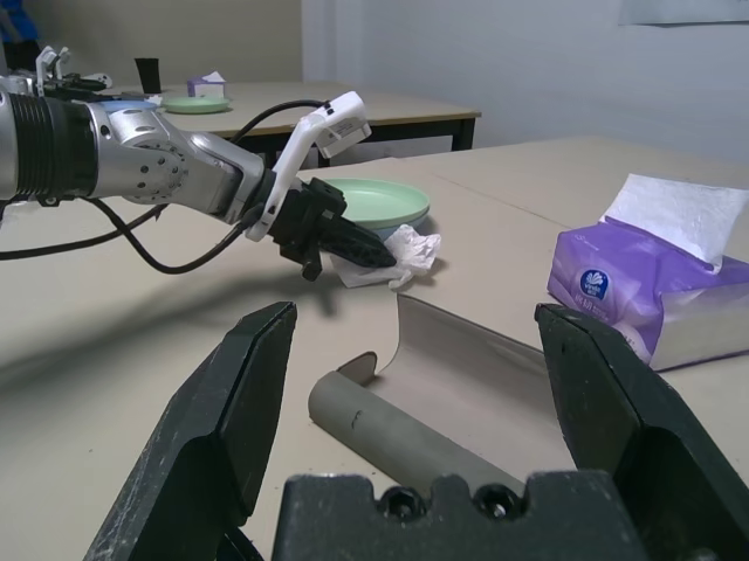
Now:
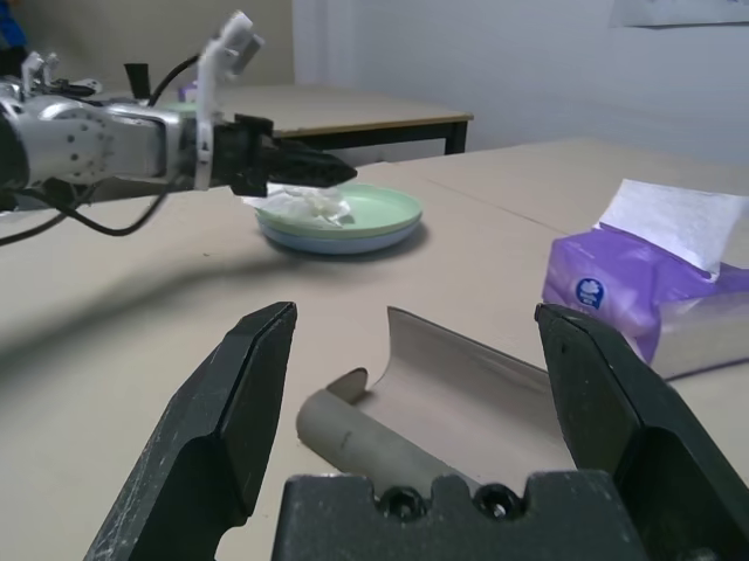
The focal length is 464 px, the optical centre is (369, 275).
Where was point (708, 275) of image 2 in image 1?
[711, 267]
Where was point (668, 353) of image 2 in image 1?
[671, 342]
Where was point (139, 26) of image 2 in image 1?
[148, 20]
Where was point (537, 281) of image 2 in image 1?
[544, 270]
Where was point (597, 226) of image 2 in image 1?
[602, 219]
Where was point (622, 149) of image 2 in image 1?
[628, 147]
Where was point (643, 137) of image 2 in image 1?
[650, 136]
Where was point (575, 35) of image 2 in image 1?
[583, 33]
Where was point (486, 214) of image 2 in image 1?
[492, 209]
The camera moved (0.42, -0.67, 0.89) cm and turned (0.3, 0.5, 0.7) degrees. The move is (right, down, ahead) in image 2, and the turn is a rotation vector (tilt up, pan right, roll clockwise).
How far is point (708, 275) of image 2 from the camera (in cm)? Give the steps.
Same point in image 1: (711, 267)
Lens distortion: small
Without the rotation = (711, 267) rotated by (-0.3, -0.5, -0.7) degrees = (705, 265)
Shift in y = 265 − 275 = -10 px
Pixels from centre = 265 − 275 = -10 px
Depth = (focal length × move down − pixels from centre × move ahead) / shift = (464 × (-0.67) − (-10) × 0.89) / (-10) = (-310.88 − (-8.9)) / (-10) = -301.98 / (-10) = 30.2 cm
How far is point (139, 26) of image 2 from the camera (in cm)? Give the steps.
Same point in image 1: (148, 20)
Lens distortion: small
Without the rotation = (148, 20) rotated by (-0.3, -0.5, -0.7) degrees = (141, 25)
Shift in x = 141 − 139 = 2 px, too small to triangulate
Depth ≈ 226.9 cm
